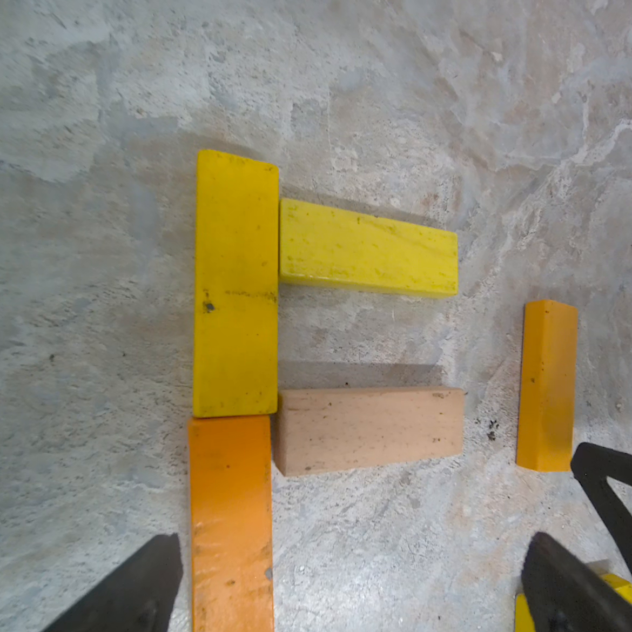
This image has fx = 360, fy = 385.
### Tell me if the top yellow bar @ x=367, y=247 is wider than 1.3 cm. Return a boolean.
True

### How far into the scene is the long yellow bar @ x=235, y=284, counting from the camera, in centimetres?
About 12.9 cm

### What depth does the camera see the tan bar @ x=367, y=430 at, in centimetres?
About 14.9 cm

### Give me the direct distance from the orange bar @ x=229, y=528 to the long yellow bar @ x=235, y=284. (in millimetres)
About 80 mm

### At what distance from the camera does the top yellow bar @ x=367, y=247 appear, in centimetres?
About 15.3 cm

